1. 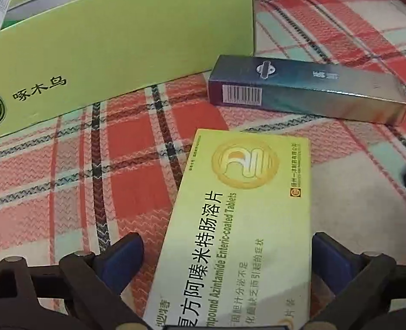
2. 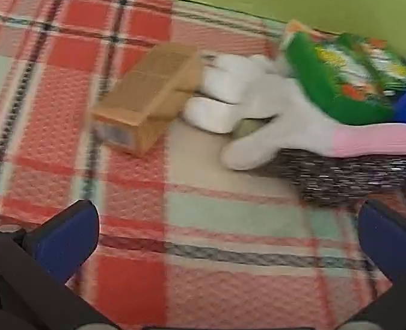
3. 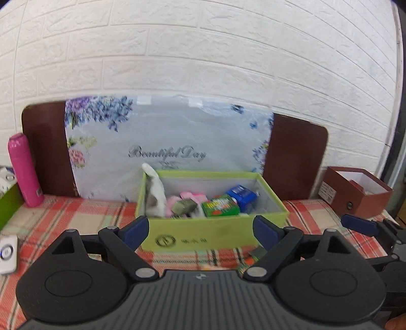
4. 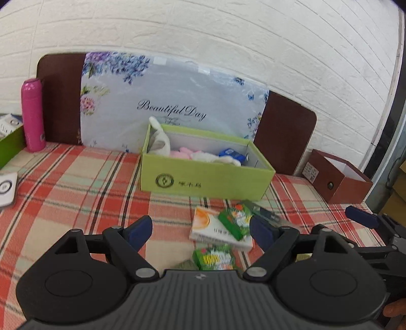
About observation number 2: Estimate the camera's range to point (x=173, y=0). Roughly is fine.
Approximately 14 inches.
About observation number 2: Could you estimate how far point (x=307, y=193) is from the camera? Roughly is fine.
Approximately 10 inches.
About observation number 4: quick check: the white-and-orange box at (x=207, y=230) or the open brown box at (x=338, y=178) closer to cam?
The white-and-orange box.
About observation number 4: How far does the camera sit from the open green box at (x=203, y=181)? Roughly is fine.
Approximately 15 inches.
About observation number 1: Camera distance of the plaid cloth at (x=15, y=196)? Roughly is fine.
Approximately 8 inches.
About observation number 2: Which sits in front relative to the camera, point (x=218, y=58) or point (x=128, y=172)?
Point (x=128, y=172).
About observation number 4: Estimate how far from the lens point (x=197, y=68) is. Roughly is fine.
Approximately 16 inches.
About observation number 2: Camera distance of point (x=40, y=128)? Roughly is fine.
Approximately 10 inches.
